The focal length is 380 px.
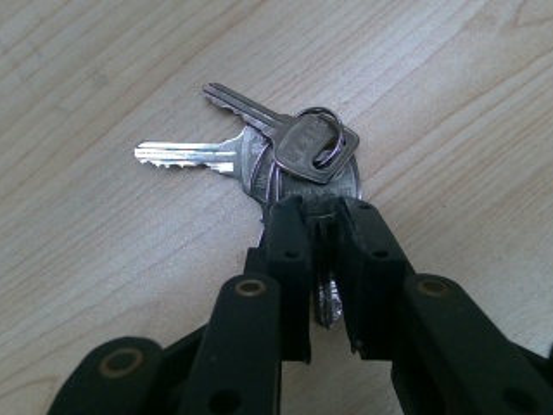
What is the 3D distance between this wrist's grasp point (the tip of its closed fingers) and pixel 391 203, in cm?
2.5

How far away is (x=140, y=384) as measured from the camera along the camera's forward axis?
53 millimetres

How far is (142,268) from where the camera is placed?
0.119 metres

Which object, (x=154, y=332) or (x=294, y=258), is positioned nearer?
(x=294, y=258)

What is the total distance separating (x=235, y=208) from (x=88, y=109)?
0.060m

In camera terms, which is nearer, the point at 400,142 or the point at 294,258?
the point at 294,258

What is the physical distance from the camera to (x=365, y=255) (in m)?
0.073

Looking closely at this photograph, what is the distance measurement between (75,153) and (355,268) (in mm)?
99

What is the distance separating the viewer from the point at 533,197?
11.1cm

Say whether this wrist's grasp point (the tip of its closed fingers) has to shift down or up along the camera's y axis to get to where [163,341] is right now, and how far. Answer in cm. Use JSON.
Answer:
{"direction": "down", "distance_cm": 3.4}

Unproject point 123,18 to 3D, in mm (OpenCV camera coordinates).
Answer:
(-51, -64, 126)

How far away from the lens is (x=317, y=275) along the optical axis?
95 mm

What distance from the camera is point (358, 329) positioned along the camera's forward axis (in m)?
0.078

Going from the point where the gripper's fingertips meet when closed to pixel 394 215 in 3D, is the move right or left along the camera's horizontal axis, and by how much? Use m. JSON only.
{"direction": "right", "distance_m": 0.025}

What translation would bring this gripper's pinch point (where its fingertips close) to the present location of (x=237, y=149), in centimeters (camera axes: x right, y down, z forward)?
(-2.3, -2.6, 0.4)

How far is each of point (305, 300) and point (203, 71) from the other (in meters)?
0.084

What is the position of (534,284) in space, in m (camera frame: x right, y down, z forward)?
(0.076, 0.023, 0.109)

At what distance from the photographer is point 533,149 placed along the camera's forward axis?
0.368 ft

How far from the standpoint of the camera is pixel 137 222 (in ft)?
0.395

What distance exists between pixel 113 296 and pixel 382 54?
115 millimetres

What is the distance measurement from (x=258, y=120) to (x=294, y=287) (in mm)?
60

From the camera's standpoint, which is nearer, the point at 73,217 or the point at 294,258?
the point at 294,258

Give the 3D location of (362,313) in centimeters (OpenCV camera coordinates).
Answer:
(1.7, 2.2, 7.6)

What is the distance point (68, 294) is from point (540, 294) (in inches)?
5.70

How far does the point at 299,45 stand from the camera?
12.1 centimetres
